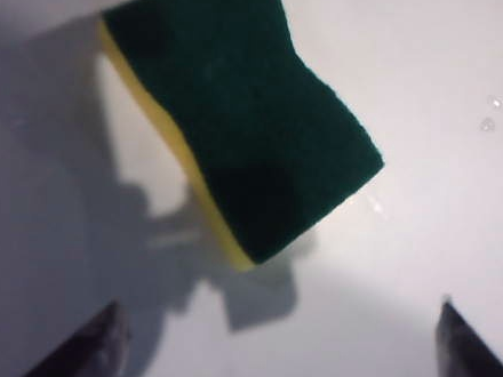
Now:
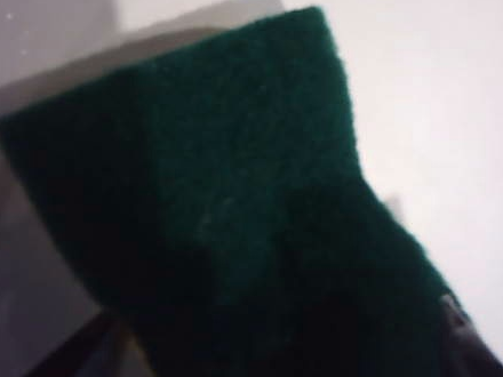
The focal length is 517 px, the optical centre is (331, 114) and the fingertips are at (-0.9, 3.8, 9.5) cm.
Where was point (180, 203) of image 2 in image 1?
[195, 58]
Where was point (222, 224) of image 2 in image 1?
[217, 70]
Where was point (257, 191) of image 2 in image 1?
[235, 54]
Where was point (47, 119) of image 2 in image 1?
[132, 13]
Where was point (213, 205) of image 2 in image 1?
[212, 59]
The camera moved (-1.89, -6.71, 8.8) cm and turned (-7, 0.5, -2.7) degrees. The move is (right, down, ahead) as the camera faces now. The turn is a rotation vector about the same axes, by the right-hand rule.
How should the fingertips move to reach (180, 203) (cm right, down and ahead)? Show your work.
In image 1: (195, 58)
Lens distortion: small
Corrected for the turn = (195, 58) rotated by (7, -0.5, 2.7) degrees = (191, -14)
Disparity in y = -14 - 203 = -217 px
Pixels from centre = -14 - 114 = -128 px
Depth = (focal length * move down - pixels from centre * move ahead) / disparity = (517 * (-6.71) - (-128) * 8.8) / (-217) = (-3469.07 - (-1126.4)) / (-217) = -2342.67 / (-217) = 10.8 cm
Right of the camera = (x - centre x) * depth / focal length = (180 - 331) * 10.8 / 517 = -3.2 cm
Down from the camera = (y - centre y) * depth / focal length = (203 - 114) * 10.8 / 517 = 1.9 cm
Offset = (right, down, depth) - fingertips = (-3.2, 1.9, 10.8) - (-0.9, 3.8, 9.5) = (-2.3, -1.9, 1.3) cm
If I closed now, would that point be between the fingertips? no
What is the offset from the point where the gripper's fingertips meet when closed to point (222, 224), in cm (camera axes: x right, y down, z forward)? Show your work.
In image 1: (217, 70)
Lens distortion: small
Corrected for the turn = (217, 70) rotated by (7, -0.5, 2.7) degrees = (214, 0)
Disparity in y = 0 - 224 = -224 px
Pixels from centre = 0 - 114 = -114 px
Depth = (focal length * move down - pixels from centre * move ahead) / disparity = (517 * (-6.71) - (-114) * 8.8) / (-224) = (-3469.07 - (-1003.2)) / (-224) = -2465.87 / (-224) = 11.0 cm
Right of the camera = (x - centre x) * depth / focal length = (222 - 331) * 11.0 / 517 = -2.3 cm
Down from the camera = (y - centre y) * depth / focal length = (224 - 114) * 11.0 / 517 = 2.3 cm
Offset = (right, down, depth) - fingertips = (-2.3, 2.3, 11.0) - (-0.9, 3.8, 9.5) = (-1.4, -1.5, 1.5) cm
If I closed now, would that point be between the fingertips? no
